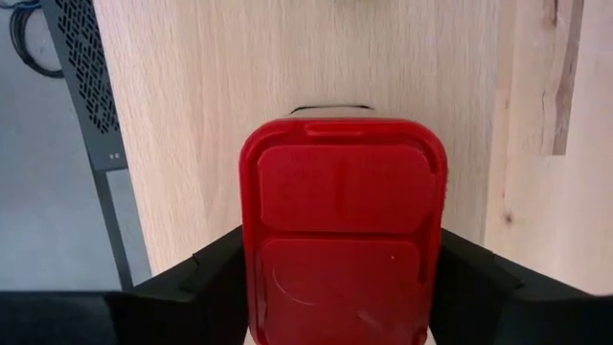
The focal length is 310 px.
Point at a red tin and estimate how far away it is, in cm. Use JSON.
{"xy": [342, 220], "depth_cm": 7.2}
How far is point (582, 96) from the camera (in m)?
0.244
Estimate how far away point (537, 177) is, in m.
0.267
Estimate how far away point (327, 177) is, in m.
0.070
